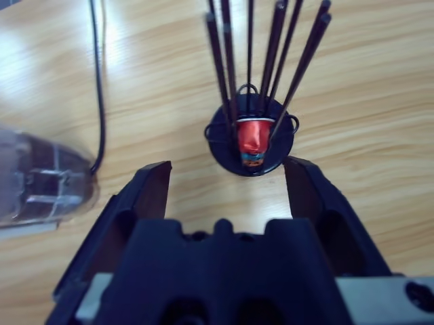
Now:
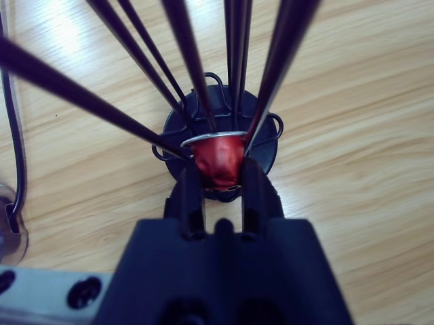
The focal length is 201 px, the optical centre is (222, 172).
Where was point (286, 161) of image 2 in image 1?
[299, 152]
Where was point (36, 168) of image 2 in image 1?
[113, 142]
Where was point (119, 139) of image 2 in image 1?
[174, 127]
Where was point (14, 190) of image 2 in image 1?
[94, 156]
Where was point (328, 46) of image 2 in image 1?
[337, 71]
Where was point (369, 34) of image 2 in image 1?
[370, 65]
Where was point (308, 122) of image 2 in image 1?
[318, 126]
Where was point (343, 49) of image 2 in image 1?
[348, 75]
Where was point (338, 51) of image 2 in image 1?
[345, 76]
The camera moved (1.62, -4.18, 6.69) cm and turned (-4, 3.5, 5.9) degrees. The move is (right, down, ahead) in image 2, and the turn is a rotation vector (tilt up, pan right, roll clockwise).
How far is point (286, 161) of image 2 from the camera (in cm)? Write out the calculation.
Match in image 1: (299, 152)
Lens distortion: small
Corrected for the turn = (299, 152) rotated by (4, -3.5, -5.9) degrees = (283, 131)
Shift in y = 131 − 161 = -30 px
Pixels from centre = 131 − 172 = -41 px
Depth = (focal length × move down − pixels from centre × move ahead) / shift = (201 × (-4.18) − (-41) × 6.69) / (-30) = (-840.18 − (-274.29)) / (-30) = -565.89 / (-30) = 18.9 cm
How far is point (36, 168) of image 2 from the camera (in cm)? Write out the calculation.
Match in image 1: (113, 142)
Lens distortion: small
Corrected for the turn = (113, 142) rotated by (4, -3.5, -5.9) degrees = (92, 139)
Shift in x = 92 − 36 = 56 px
Pixels from centre = 92 − 222 = -130 px
Depth = (focal length × move right − pixels from centre × move ahead) / shift = (201 × 1.62 − (-130) × 6.69) / 56 = (325.62 − (-869.7)) / 56 = 1195.32 / 56 = 21.3 cm
